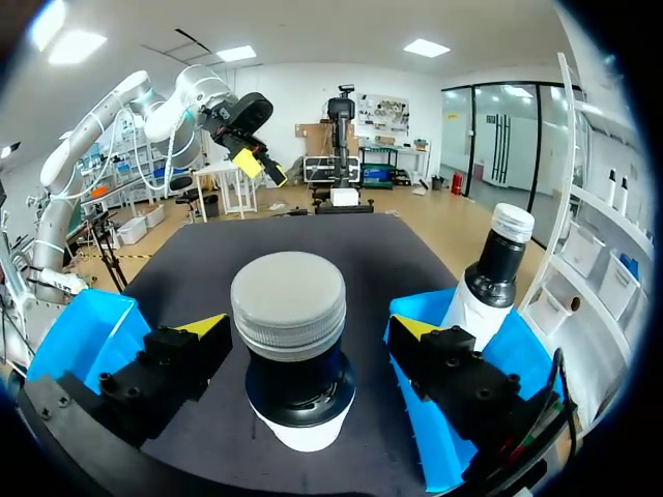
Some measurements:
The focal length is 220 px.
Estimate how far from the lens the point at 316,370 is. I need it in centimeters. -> 7
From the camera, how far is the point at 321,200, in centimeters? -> 285
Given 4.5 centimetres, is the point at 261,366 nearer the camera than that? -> nope
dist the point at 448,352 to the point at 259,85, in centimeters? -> 454
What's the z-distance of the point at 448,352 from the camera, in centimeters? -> 6
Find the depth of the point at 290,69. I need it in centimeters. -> 316
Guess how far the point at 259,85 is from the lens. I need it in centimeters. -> 326
